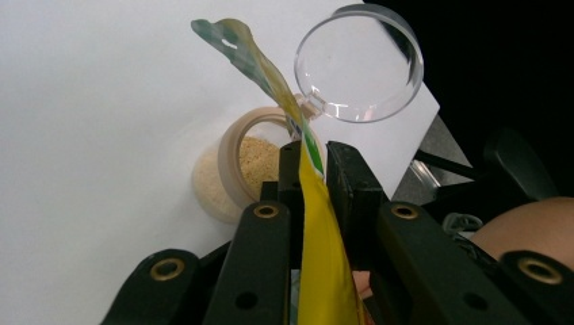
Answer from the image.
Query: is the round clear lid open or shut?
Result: Open
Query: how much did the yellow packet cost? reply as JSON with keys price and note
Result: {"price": null, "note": "can't tell the price from the photo"}
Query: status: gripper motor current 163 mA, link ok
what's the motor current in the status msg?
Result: 163 mA
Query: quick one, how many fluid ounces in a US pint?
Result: 16 fluid ounces
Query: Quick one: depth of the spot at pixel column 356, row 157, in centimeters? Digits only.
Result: 9.8
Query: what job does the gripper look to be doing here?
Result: Likely pouring a packet into a jar
